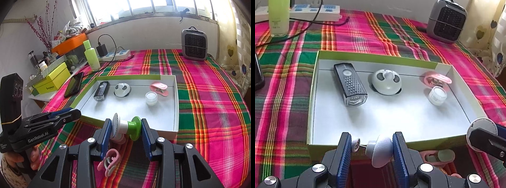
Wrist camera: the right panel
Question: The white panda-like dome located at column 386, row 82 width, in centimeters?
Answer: 4.5 cm

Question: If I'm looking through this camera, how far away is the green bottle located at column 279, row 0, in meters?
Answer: 0.238 m

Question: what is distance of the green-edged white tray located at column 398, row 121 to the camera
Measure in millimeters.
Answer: 205 mm

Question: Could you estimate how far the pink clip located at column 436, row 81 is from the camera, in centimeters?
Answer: 26.1 cm

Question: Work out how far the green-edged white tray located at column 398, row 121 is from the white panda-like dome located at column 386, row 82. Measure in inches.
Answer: 2.3 in

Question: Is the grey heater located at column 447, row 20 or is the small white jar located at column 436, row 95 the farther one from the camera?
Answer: the grey heater

